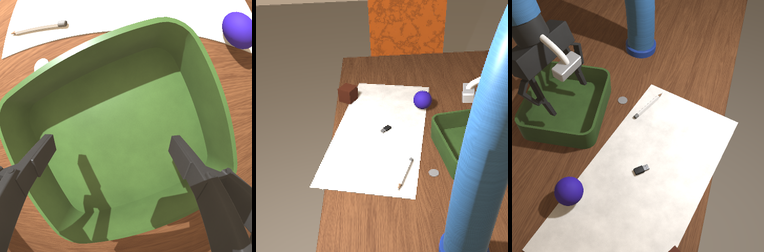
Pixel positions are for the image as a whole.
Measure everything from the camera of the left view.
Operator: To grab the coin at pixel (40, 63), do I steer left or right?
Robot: Left.
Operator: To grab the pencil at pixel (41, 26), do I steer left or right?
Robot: Left.
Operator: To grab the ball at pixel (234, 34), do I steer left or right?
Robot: Right.
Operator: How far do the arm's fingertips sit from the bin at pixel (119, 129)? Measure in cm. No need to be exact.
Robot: 4 cm.
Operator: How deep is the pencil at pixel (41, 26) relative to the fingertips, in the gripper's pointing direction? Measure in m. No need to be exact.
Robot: 0.08 m.
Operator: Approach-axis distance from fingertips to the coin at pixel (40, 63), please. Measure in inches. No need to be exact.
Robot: 3 in.
